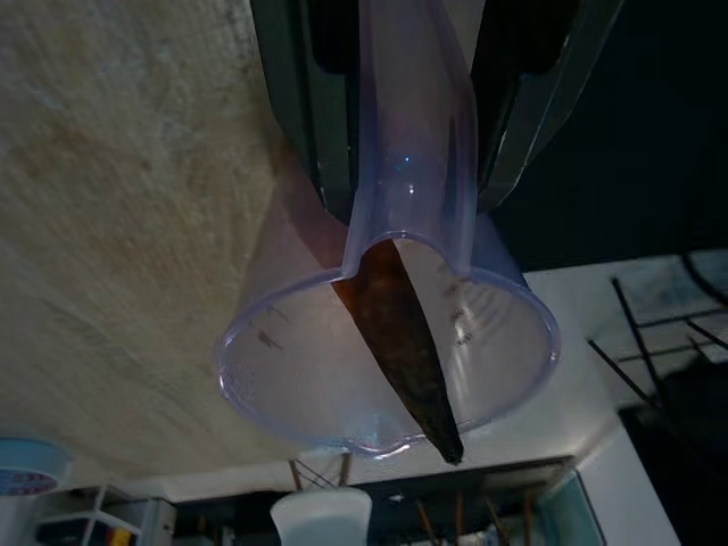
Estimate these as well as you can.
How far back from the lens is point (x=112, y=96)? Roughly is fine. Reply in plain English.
From the viewpoint of this photo, point (x=112, y=96) is 7 in away.
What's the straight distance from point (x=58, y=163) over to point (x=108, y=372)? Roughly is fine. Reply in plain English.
The distance separating point (x=58, y=163) and point (x=108, y=372) is roughly 7 in.
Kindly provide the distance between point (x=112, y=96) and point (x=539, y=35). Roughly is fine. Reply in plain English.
The Euclidean distance from point (x=112, y=96) to point (x=539, y=35) measures 7 in.
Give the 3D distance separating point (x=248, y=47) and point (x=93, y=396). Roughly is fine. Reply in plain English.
distance from point (x=248, y=47) to point (x=93, y=396) is roughly 12 in
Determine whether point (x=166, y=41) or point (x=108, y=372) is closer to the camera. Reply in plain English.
In this photo, of point (x=166, y=41) and point (x=108, y=372), the one closer to the camera is point (x=166, y=41).
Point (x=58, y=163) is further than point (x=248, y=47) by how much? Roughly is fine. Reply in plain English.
Behind point (x=248, y=47), at a greater camera distance, sits point (x=58, y=163), by 1 in.
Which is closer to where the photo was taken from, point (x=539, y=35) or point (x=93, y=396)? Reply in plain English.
Of point (x=539, y=35) and point (x=93, y=396), the shallower in depth is point (x=539, y=35).
